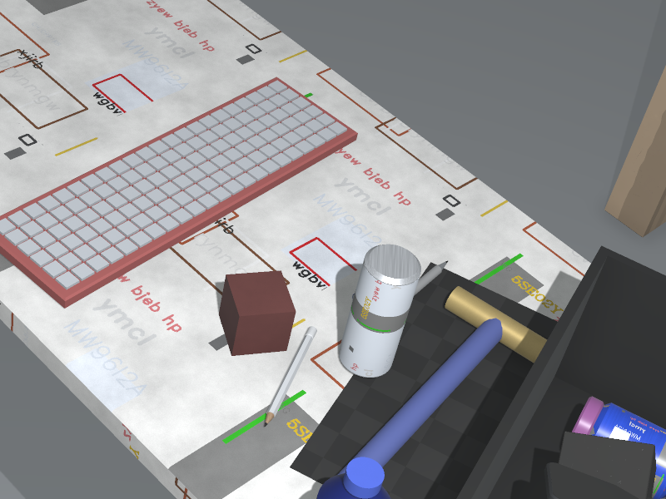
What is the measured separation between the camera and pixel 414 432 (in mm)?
1250

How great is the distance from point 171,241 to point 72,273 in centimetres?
11.2

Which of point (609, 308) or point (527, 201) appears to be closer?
point (609, 308)

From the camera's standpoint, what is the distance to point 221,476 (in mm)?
1193

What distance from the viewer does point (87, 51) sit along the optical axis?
5.269ft

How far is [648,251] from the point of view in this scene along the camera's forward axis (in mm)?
2852

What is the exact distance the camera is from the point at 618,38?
344.9cm

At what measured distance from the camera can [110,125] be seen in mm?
1515

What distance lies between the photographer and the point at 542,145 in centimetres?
305.5

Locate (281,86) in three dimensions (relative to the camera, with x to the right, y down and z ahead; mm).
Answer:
(-60, -191, 1597)

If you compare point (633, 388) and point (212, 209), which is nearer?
point (633, 388)

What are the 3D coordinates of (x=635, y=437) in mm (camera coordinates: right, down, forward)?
(273, 169, 1229)

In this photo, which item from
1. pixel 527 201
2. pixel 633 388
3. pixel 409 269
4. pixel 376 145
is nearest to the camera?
pixel 409 269

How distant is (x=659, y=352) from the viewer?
4.181 feet

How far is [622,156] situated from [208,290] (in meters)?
1.909

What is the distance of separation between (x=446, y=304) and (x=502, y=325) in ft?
0.203

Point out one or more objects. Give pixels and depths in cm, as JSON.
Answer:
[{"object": "can", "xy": [379, 310], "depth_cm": 124.2}, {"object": "keyboard", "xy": [166, 190], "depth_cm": 142.8}]

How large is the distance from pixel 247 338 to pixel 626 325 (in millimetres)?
355
